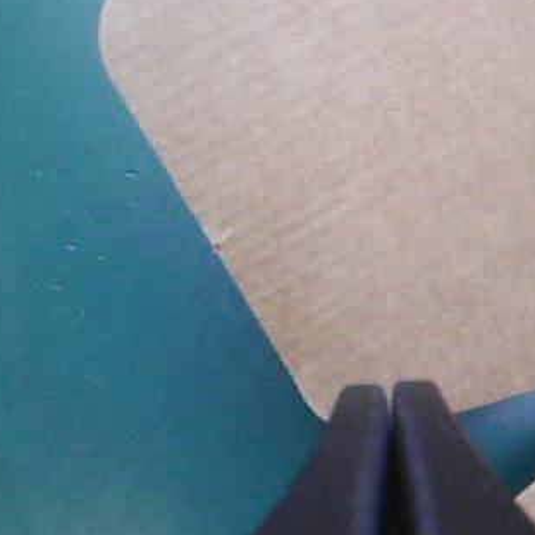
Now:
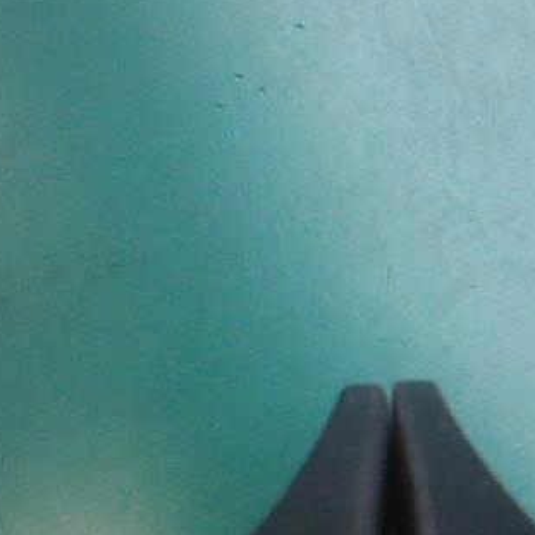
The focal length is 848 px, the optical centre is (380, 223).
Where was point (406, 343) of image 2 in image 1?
hidden
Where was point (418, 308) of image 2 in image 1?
hidden
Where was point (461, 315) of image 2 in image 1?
hidden
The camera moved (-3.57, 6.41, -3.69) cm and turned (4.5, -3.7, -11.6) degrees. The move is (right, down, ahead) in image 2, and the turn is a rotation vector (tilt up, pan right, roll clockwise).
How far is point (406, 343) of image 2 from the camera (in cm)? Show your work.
Match in image 1: hidden, so can't triangulate
Estimated depth: about 28.9 cm
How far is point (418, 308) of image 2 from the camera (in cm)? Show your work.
Match in image 1: hidden, so can't triangulate
Estimated depth: about 29.2 cm
